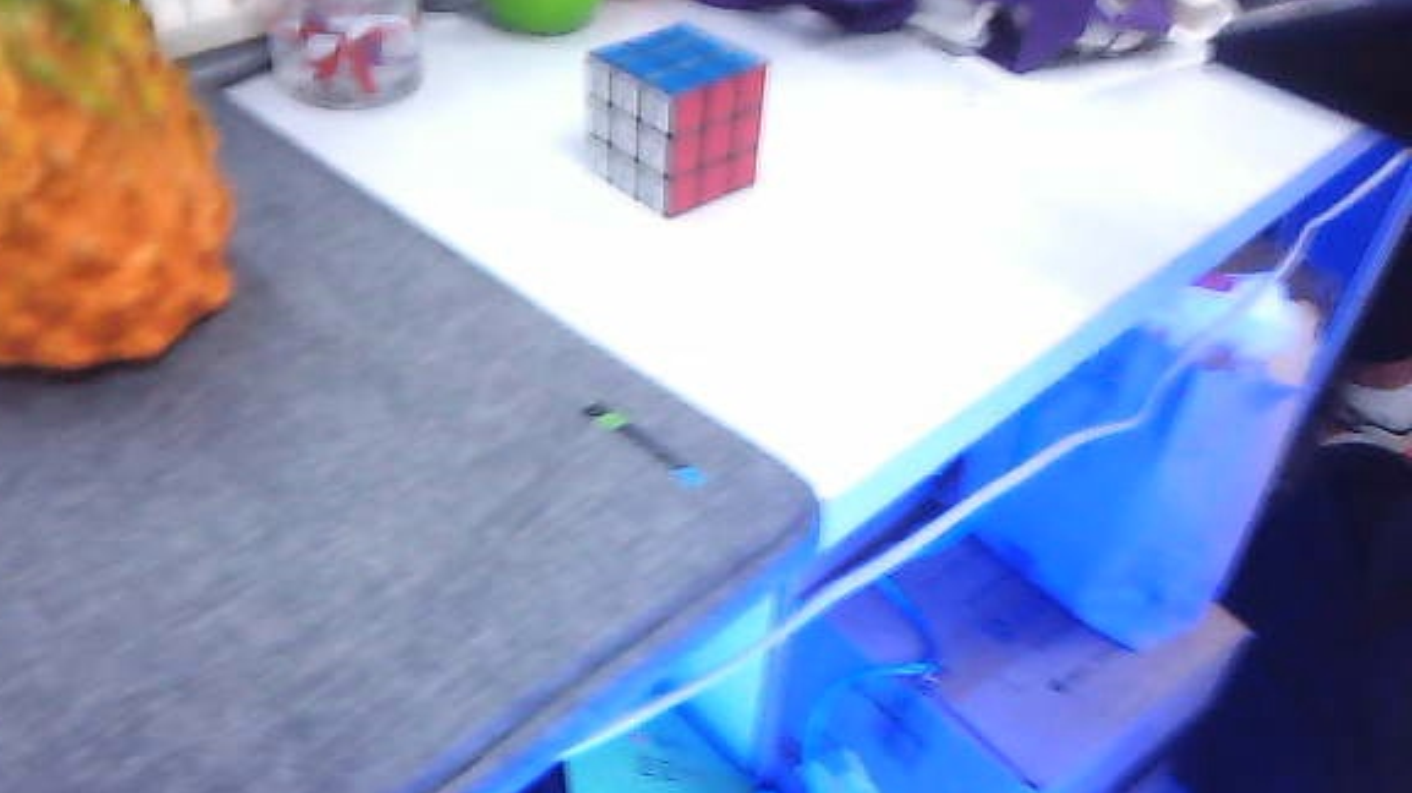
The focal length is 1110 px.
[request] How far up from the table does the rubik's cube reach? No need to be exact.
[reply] 6 centimeters.
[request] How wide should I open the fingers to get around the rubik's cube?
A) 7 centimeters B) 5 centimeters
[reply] A
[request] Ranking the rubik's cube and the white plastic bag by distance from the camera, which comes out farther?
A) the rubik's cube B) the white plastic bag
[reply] B
